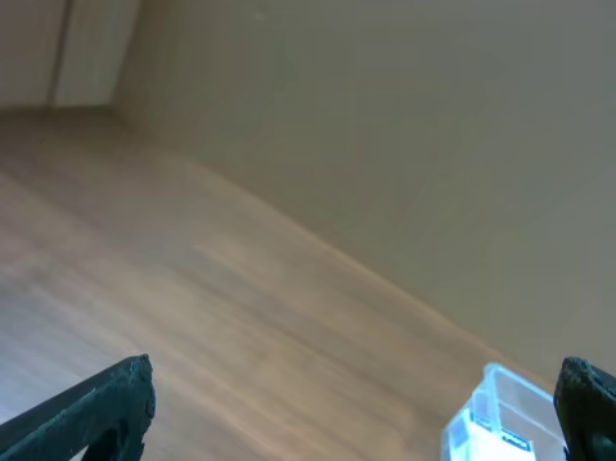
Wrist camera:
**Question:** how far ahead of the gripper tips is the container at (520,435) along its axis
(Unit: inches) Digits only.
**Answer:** 8.6

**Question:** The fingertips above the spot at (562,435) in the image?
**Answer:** yes

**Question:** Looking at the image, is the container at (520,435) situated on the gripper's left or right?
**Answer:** right

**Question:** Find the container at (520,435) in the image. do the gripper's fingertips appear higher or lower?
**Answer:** higher

